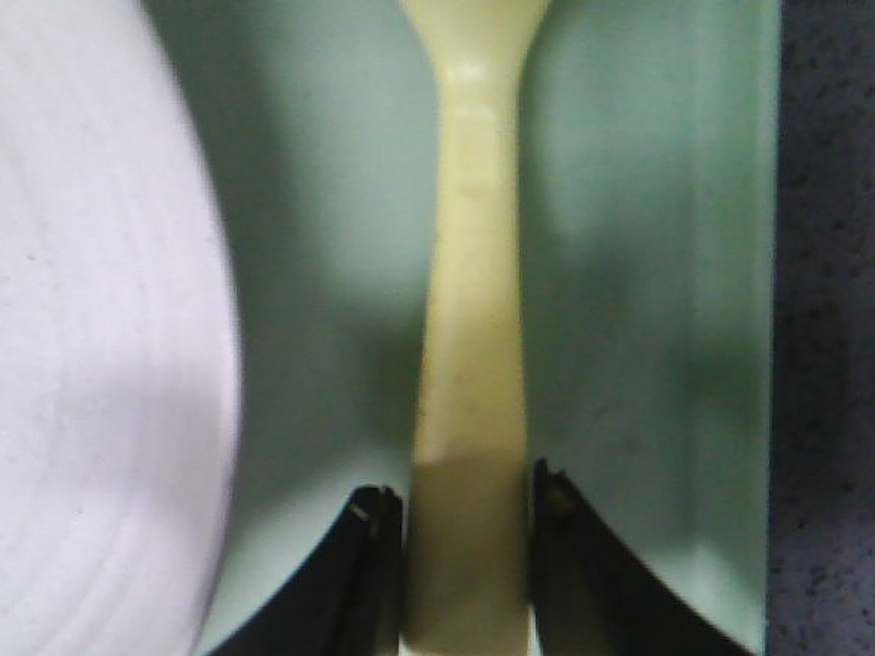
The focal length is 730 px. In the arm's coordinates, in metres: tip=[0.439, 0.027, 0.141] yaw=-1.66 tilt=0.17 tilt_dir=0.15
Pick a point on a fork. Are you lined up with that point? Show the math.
Fork: at (469, 387)
Spot straight below the gripper: (469, 540)
Error right in the image ≈ 0.000 m
Error up in the image ≈ 0.025 m
Image right, in the arm's axes = (cos(yaw), sin(yaw)) = (cos(-1.66), sin(-1.66)) = (-0.089, -0.996)
Image up, in the arm's axes = (-sin(yaw), cos(yaw)) = (0.996, -0.089)
Move = error right · image right + error up · image up = 0.000 · (-0.089, -0.996) + 0.025 · (0.996, -0.089) = (0.025, -0.002) m
Target = tip + move = (0.439, 0.027) + (0.025, -0.002) = (0.464, 0.025) m
Distance to move = √(0.025² + (-0.002)²) = 0.025 m
Lined up (within 0.02 m)? 0.025 ≥ 0.02, so no
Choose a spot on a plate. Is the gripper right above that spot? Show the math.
Plate: at (82, 372)
Spot straight below the gripper: (469, 540)
Error right in the image ≈ -0.068 m
Error up in the image ≈ 0.026 m
Image right, in the arm's axes = (cos(yaw), sin(yaw)) = (cos(-1.66), sin(-1.66)) = (-0.089, -0.996)
Image up, in the arm's axes = (-sin(yaw), cos(yaw)) = (0.996, -0.089)
Move = error right · image right + error up · image up = -0.068 · (-0.089, -0.996) + 0.026 · (0.996, -0.089) = (0.032, 0.065) m
Target = tip + move = (0.439, 0.027) + (0.032, 0.065) = (0.471, 0.092) m
Distance to move = √(0.032² + 0.065²) = 0.072 m
Lined up (within 0.02 m)? 0.072 ≥ 0.02, so no
